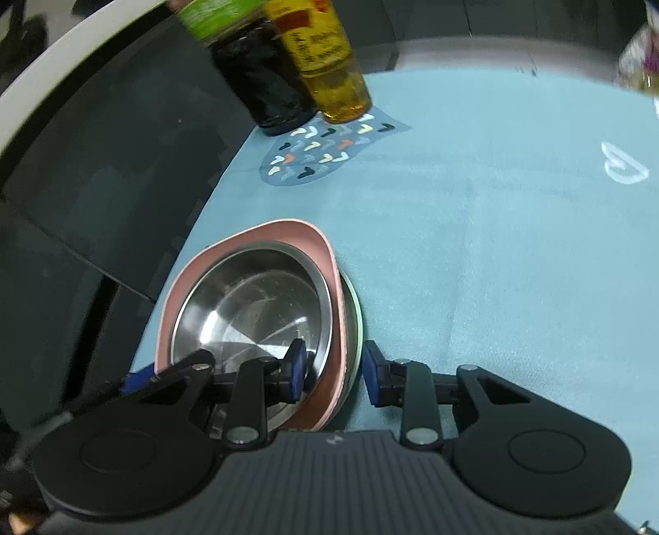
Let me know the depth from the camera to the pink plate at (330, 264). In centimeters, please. 15.1 cm.
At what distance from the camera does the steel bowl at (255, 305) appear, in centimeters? 18.7 cm.
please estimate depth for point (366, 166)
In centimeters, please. 23.8 cm.
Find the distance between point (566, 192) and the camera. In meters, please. 0.160 m.
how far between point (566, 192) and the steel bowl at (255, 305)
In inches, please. 8.8 in.
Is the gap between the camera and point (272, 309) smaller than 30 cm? Yes.
